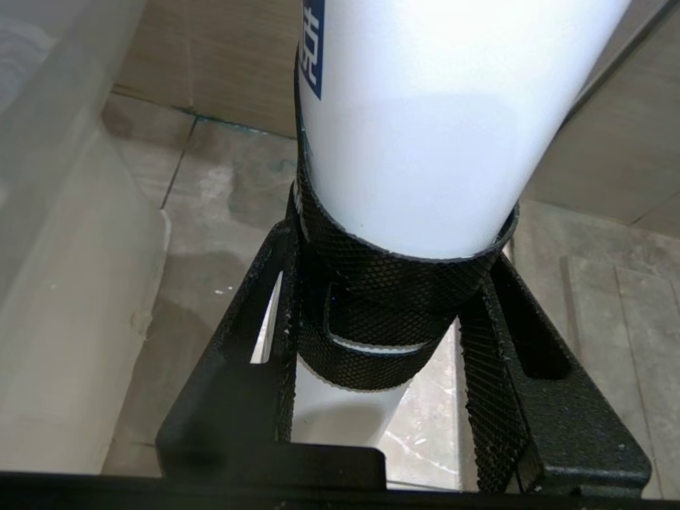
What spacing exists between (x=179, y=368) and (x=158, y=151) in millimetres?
253

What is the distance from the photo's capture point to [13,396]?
232mm

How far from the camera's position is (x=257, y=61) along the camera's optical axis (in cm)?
47.9

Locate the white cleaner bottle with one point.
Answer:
(426, 141)

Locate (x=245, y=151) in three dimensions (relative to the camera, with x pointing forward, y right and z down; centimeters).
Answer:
(55.1, -11.4, -12.5)

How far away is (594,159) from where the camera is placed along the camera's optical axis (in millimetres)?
519

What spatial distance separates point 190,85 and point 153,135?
7.4cm

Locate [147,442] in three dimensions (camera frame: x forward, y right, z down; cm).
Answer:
(38.0, -16.1, 15.7)

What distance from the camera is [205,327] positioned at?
0.445 meters

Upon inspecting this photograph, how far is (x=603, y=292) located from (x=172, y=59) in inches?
22.12

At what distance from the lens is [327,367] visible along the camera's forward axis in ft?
0.349

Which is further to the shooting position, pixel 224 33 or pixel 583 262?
pixel 583 262

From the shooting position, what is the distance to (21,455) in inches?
9.69

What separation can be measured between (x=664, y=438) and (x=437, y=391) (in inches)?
9.70

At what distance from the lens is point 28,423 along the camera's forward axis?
249 millimetres

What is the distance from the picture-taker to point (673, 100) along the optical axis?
0.433 m

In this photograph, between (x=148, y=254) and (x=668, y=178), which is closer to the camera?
(x=148, y=254)

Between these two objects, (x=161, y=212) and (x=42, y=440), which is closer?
(x=42, y=440)
